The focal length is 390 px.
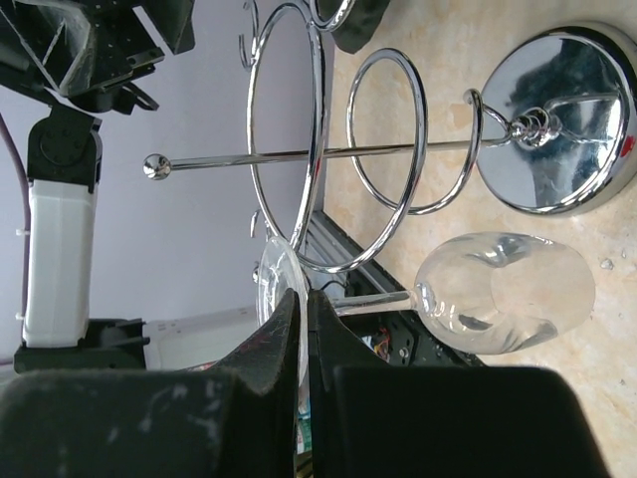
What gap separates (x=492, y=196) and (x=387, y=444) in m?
0.398

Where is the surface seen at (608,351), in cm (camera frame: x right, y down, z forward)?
(22.5, 8.4, 29.9)

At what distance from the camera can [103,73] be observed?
31.3cm

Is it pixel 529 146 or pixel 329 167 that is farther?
pixel 329 167

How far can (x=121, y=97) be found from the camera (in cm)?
40.5

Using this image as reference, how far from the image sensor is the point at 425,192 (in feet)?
1.573

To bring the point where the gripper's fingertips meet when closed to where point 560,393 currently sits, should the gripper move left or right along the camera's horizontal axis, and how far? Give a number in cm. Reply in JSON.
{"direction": "right", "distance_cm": 2.5}

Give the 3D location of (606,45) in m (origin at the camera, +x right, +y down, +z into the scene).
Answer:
(0.194, -0.132, 0.259)

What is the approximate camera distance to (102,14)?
31.4cm

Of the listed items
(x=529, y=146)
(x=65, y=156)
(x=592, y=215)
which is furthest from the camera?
(x=65, y=156)

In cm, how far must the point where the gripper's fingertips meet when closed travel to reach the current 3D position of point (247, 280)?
73.6

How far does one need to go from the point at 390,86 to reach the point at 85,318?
1.539 ft

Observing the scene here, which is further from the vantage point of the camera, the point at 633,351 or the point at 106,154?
the point at 106,154

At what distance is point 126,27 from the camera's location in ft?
1.073

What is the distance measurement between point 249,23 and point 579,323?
0.631 meters

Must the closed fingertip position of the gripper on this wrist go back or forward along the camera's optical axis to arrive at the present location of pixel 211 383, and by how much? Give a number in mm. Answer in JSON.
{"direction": "back", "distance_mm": 116}

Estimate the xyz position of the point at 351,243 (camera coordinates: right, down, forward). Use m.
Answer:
(0.059, 0.002, 0.694)

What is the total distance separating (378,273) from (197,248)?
383mm

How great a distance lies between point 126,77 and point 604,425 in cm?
48.8

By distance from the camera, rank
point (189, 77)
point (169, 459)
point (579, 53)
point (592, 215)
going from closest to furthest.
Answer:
point (169, 459), point (579, 53), point (592, 215), point (189, 77)

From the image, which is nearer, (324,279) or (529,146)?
(529,146)

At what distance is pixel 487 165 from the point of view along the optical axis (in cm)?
36.2

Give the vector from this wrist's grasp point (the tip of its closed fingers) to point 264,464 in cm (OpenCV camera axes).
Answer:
(-0.3, 0.6, -10.3)

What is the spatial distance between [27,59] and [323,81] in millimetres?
334

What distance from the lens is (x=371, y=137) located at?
578 mm

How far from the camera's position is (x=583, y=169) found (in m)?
0.281

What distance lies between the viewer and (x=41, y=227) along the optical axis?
385mm
